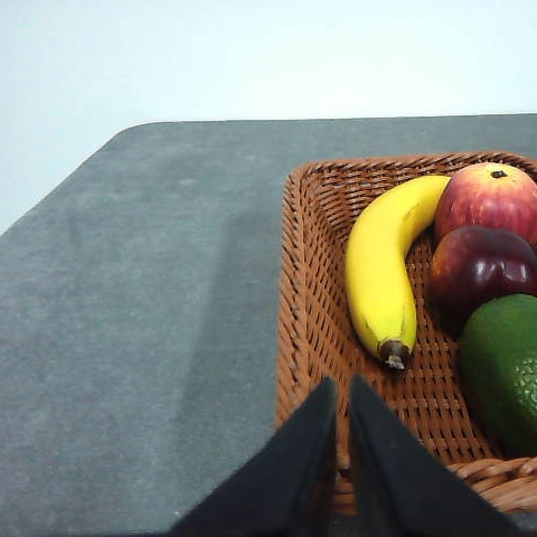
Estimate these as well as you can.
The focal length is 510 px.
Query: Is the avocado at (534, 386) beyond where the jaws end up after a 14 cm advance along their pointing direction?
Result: Nope
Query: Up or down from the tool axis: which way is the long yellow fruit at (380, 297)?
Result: down
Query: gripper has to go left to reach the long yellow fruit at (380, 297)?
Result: Nope
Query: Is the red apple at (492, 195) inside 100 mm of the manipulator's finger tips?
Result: Nope
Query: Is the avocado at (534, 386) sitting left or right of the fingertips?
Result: right
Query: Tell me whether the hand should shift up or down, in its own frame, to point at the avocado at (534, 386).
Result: down
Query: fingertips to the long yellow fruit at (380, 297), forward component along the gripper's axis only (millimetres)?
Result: 145
